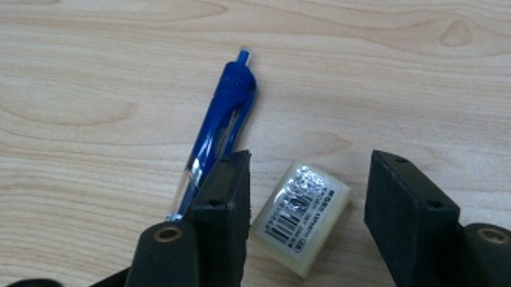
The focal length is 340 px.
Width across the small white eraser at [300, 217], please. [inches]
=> 0.9 in
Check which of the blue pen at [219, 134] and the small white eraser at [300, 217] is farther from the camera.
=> the blue pen
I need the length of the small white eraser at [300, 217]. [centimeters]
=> 3.1 cm
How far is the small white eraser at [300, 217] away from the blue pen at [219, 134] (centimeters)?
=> 4.5 cm
